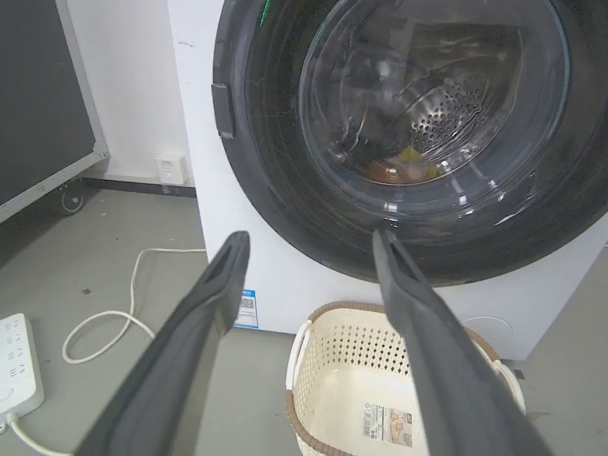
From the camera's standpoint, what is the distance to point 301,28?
0.337 m

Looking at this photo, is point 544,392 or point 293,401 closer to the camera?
point 293,401

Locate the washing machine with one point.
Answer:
(202, 189)

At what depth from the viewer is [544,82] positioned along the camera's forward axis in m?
0.337

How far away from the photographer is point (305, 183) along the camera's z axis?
16.66 inches

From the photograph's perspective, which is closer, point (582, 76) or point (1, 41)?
point (582, 76)

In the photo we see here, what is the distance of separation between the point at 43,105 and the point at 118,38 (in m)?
0.282

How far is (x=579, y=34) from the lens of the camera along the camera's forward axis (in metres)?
0.280

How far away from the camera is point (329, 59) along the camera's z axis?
14.46 inches

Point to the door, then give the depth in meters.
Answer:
(267, 190), 0.418 meters

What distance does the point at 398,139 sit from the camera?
0.422m

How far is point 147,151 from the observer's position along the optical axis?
108.5 centimetres

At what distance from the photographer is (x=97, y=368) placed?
0.602 m

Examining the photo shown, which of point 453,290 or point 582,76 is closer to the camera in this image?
point 582,76

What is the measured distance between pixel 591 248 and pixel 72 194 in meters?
1.365

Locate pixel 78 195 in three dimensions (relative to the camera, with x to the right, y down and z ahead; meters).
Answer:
(-0.778, -0.112, 1.070)

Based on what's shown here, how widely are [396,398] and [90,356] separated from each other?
0.598 m

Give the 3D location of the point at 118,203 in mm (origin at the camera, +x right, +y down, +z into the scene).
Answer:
(-672, -88, 1133)

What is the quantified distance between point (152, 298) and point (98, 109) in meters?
0.701
